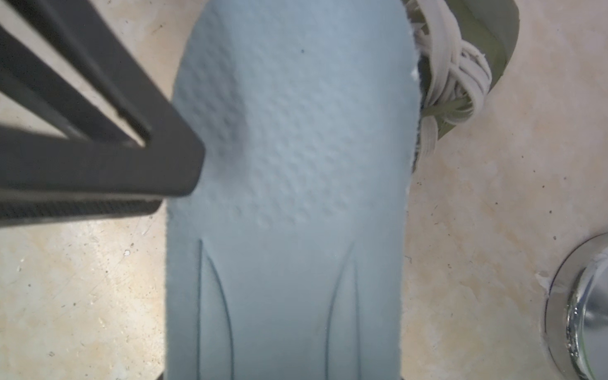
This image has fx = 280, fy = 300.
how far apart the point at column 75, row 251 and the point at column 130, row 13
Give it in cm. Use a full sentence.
Between the point at column 75, row 251 and the point at column 130, row 13, the distance is 17.5cm.
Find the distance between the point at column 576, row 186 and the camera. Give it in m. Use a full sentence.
The range from the camera to the point at column 576, row 186 is 0.283m.
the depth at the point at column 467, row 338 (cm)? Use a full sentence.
The z-distance from the camera to the point at column 467, row 338 is 26.4cm.
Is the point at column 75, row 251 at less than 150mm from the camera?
No.
